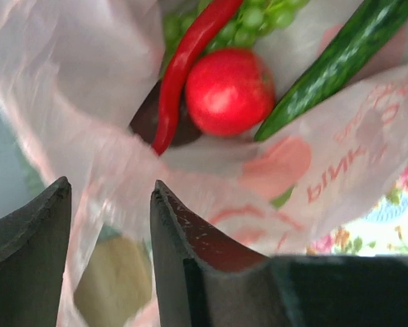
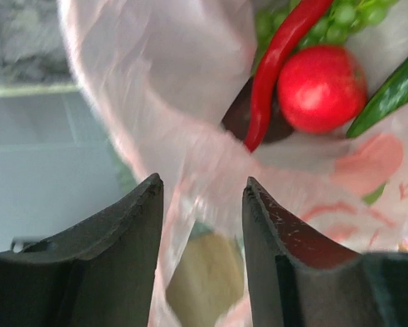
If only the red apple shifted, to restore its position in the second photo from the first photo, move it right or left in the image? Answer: Right.
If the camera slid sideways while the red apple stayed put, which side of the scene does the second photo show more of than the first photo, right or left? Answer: Left.
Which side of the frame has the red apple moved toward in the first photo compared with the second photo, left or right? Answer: Left.
